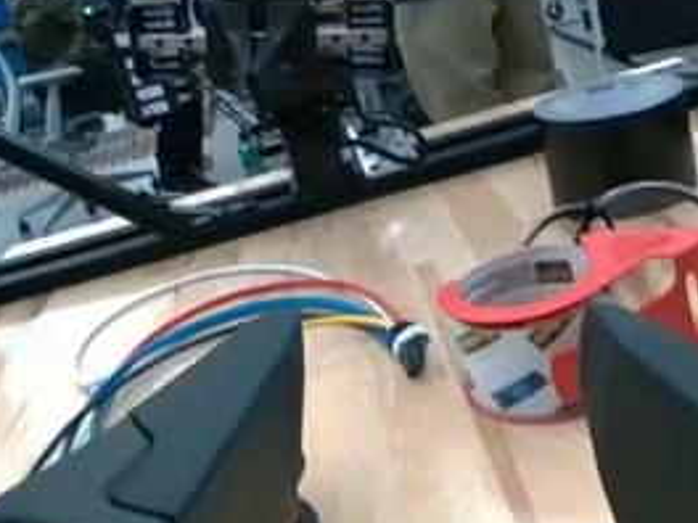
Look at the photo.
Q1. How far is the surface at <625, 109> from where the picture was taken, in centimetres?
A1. 56.3 centimetres

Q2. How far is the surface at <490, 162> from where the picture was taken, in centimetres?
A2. 75.9 centimetres

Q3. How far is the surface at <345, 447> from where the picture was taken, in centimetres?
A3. 43.1 centimetres

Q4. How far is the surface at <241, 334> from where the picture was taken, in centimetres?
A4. 9.4 centimetres

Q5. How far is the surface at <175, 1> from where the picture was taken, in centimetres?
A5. 57.7 centimetres

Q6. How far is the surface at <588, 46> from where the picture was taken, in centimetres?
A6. 396.3 centimetres

